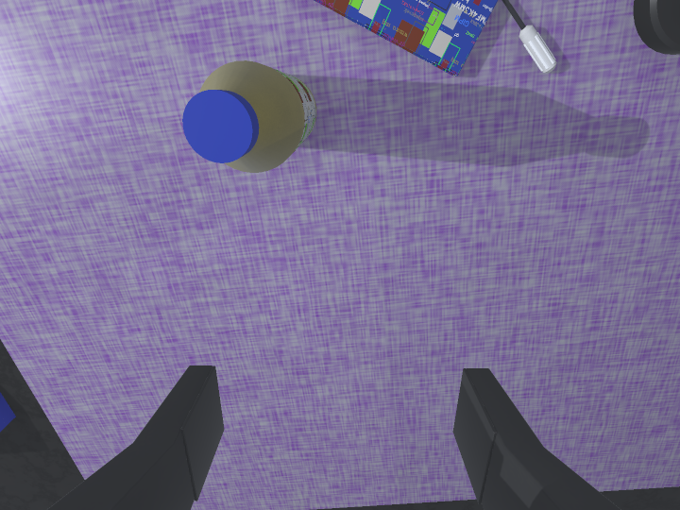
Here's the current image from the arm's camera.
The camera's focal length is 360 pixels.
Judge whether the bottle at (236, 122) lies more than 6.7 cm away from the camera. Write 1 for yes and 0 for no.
1
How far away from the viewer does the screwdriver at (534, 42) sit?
29.1 cm.
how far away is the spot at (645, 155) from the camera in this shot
33.6 cm.
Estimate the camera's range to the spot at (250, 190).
35.3 cm.
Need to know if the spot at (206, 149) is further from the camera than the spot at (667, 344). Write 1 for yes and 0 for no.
0
